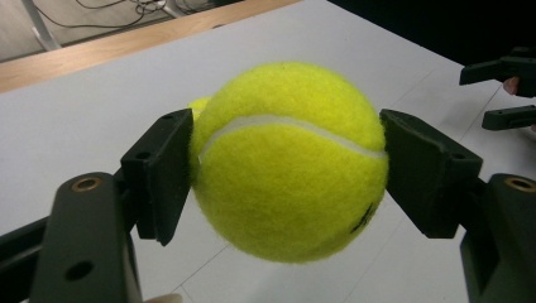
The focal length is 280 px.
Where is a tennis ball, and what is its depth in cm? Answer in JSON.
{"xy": [288, 157], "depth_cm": 7.8}
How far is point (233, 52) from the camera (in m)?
0.413
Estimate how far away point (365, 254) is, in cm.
23.4
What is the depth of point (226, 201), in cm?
8.6
